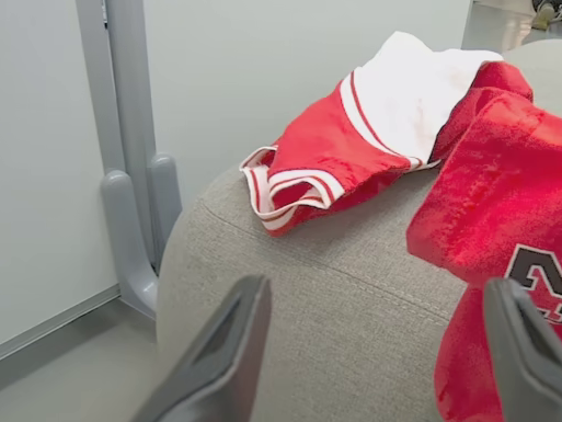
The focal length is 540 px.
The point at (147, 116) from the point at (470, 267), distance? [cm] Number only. 62.2
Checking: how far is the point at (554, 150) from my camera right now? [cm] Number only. 17.7
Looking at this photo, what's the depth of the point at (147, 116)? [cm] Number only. 74.7
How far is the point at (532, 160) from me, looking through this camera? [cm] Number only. 18.1
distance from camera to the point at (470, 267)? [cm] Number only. 18.8
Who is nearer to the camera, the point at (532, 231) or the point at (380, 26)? point at (532, 231)
